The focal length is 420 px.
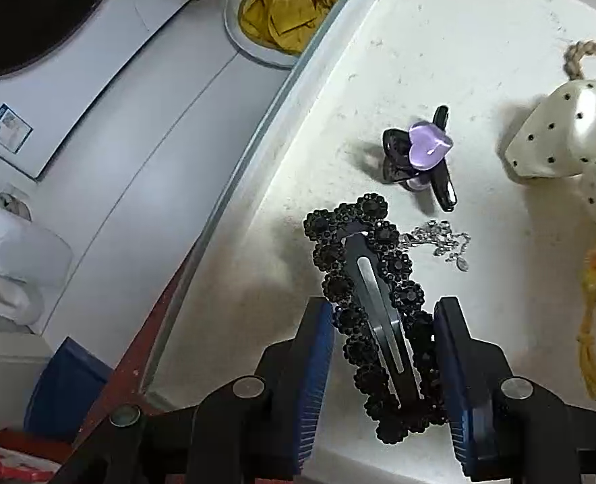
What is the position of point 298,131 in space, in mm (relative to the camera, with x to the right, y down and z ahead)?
(-1, -47, 176)

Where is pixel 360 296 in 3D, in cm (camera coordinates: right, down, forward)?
(1.8, 1.6, 12.4)

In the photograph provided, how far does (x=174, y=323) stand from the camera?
13.5 cm

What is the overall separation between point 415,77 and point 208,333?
0.472 ft

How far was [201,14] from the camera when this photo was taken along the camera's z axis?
35.37 inches

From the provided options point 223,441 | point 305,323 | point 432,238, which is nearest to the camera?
point 223,441

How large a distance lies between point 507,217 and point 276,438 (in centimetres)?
13.2

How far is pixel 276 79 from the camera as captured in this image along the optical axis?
83.0cm

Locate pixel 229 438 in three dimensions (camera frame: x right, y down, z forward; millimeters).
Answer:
(-14, 36, 70)

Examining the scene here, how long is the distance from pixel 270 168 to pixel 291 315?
0.058 metres

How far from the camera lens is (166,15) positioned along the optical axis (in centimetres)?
84.4

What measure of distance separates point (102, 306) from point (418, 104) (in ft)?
2.528

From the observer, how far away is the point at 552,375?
0.140 m

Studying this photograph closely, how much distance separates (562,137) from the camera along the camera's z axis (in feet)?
0.426

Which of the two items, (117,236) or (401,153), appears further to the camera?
(117,236)

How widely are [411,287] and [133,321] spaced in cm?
73.9

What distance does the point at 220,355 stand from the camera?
0.160 m

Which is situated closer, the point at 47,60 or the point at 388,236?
the point at 388,236

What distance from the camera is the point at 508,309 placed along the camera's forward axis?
0.149 m

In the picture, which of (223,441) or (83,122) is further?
(83,122)

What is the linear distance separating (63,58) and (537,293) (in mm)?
860

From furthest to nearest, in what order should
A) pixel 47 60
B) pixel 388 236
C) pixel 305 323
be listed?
1. pixel 47 60
2. pixel 388 236
3. pixel 305 323

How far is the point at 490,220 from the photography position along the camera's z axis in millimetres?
157
